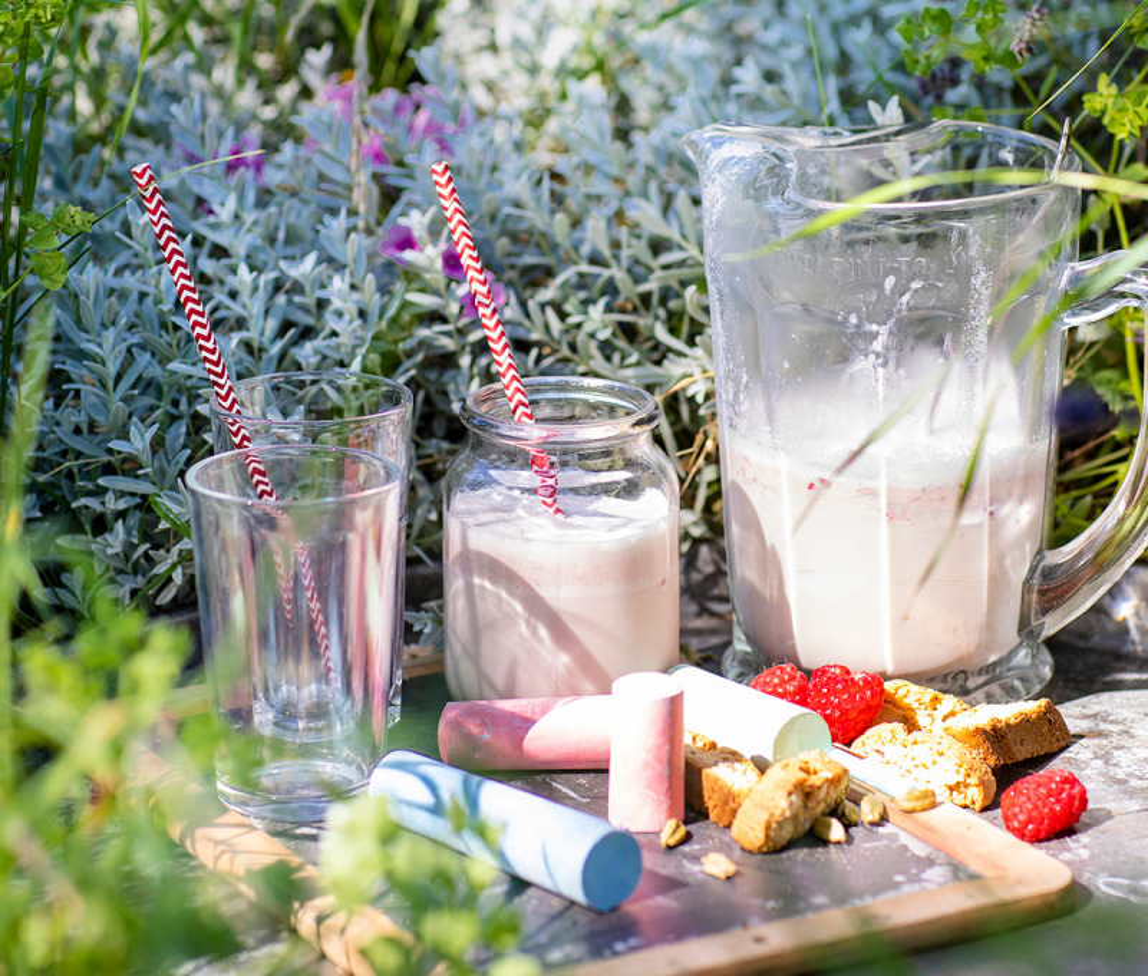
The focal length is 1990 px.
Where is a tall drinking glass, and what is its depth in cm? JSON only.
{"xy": [296, 620], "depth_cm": 62.1}
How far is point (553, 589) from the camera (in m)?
0.675
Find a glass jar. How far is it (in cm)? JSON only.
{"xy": [561, 557], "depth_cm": 67.2}
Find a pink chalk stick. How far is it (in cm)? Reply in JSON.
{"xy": [527, 734], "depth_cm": 65.6}
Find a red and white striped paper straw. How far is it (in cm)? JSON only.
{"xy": [227, 391], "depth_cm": 67.3}
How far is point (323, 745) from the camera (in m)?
0.640
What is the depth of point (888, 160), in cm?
77.1
